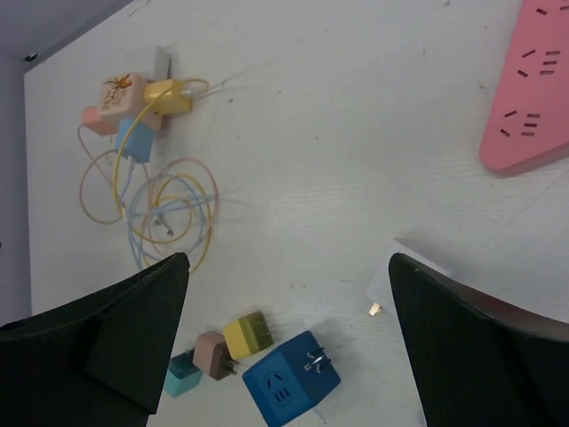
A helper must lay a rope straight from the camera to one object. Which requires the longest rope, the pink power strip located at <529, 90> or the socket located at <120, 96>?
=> the socket
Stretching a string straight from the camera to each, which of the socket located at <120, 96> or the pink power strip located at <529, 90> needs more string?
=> the socket
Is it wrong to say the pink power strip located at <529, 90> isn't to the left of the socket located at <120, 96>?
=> no
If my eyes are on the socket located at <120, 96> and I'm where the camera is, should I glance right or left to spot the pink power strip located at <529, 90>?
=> right
